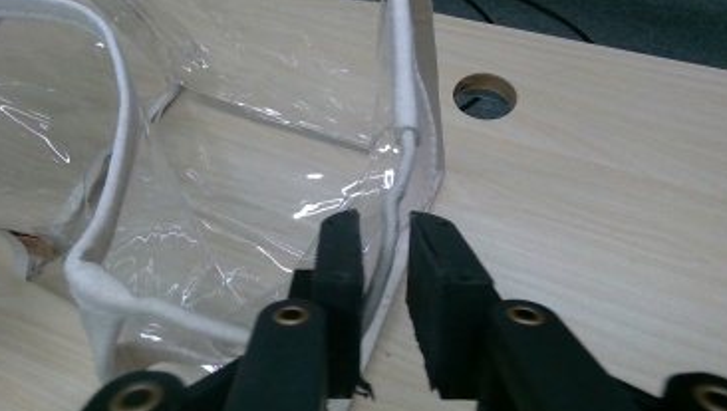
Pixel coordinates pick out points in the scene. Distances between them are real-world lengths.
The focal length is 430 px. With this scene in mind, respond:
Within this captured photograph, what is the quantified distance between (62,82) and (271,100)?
0.685ft

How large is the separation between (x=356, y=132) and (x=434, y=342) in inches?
10.80

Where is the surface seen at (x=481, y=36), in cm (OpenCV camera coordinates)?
(10.4, -14.9, 38.8)

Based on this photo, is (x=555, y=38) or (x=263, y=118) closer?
(x=263, y=118)

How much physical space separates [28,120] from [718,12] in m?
1.642

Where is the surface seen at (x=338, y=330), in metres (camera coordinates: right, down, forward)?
(-0.005, 0.022, 0.077)

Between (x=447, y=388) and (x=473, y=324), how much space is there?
14mm

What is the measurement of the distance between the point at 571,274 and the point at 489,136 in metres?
0.118

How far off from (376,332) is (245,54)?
0.281 metres

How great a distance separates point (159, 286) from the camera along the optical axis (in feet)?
0.940

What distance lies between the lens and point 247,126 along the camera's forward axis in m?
0.353

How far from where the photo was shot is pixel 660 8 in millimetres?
1290

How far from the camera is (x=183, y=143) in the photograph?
347 millimetres

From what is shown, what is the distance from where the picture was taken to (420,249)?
9.2 cm

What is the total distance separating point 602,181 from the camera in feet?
1.010

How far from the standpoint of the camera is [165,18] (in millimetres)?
429

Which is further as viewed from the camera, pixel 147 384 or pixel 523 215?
pixel 523 215

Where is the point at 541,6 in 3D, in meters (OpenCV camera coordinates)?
(0.530, -0.594, 1.323)

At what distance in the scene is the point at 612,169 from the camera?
0.312 meters

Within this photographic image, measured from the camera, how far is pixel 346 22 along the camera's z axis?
16.12 inches

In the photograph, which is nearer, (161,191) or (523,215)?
(523,215)

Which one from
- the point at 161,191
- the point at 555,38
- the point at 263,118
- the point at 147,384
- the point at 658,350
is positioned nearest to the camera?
the point at 147,384

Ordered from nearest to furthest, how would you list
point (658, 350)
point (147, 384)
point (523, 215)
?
point (147, 384)
point (658, 350)
point (523, 215)
